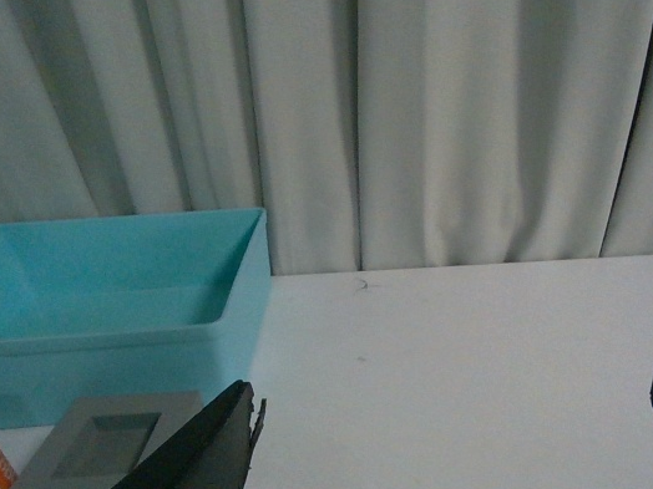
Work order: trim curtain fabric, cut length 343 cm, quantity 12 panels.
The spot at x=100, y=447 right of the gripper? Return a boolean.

False

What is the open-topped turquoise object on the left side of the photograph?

It is an open bin or box.

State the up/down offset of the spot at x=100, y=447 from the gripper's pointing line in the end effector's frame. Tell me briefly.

Roughly 20.3 cm down.

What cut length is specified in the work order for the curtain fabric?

The specified cut length is 343 cm.

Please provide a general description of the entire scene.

A turquoise open-topped container stands on the left of a largely empty white surface, with pale grey curtains hanging behind it. In the lower left foreground are a grey part with a square recess, a dark angular piece and a small portion of something orange at the edge.

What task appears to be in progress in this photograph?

Possibly tabletop pick-and-place

